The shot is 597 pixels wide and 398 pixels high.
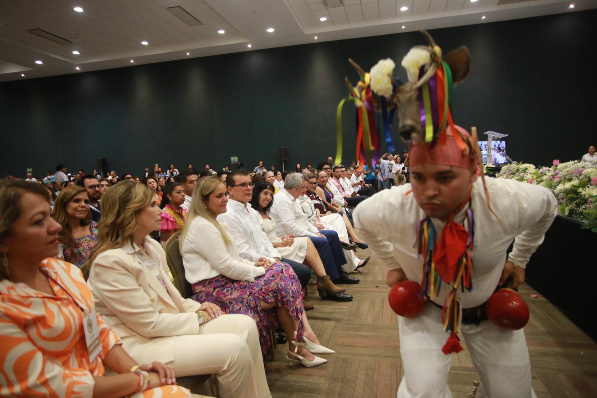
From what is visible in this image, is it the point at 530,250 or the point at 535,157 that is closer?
the point at 530,250

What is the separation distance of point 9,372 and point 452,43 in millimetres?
13002

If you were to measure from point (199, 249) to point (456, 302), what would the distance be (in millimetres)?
1543

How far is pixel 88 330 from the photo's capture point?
3.92ft

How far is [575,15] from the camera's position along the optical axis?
1085 cm

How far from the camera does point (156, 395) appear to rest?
126 centimetres

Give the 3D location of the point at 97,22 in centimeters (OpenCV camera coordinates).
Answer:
(-582, -511, 1032)

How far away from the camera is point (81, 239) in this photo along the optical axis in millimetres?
2598

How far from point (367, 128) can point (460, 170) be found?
0.32m

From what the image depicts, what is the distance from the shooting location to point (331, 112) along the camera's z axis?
41.2ft

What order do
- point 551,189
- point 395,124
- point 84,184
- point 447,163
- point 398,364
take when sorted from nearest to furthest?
point 447,163 → point 398,364 → point 551,189 → point 84,184 → point 395,124

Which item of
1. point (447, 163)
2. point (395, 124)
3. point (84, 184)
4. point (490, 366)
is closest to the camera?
point (447, 163)

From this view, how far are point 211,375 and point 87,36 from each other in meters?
13.0

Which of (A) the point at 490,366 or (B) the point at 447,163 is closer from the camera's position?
(B) the point at 447,163

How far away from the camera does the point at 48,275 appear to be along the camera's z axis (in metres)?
1.19

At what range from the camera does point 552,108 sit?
11227mm

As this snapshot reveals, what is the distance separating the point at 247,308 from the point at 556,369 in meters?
1.96

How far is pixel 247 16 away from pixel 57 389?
424 inches

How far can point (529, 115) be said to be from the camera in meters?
11.3

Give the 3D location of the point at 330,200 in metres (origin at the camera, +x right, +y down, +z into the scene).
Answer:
(0.53, 0.02, 5.84)

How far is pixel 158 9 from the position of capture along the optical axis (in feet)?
31.6

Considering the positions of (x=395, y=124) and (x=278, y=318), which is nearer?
(x=278, y=318)

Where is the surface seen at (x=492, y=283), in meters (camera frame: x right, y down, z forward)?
(0.73, 0.32, 1.33)
